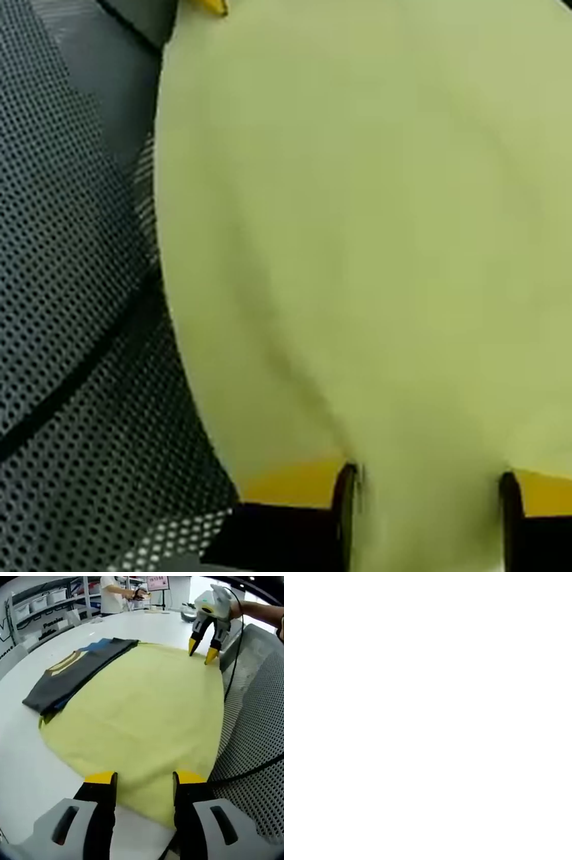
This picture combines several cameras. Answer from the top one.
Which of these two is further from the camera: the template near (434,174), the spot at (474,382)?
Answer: the template near (434,174)
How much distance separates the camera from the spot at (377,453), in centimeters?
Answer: about 12.0 centimeters
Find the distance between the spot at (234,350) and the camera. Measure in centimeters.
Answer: about 14.6 centimeters
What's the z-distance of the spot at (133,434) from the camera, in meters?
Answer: about 0.147 meters
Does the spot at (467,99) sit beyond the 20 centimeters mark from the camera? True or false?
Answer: false
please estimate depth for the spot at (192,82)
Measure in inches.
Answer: about 8.4 inches
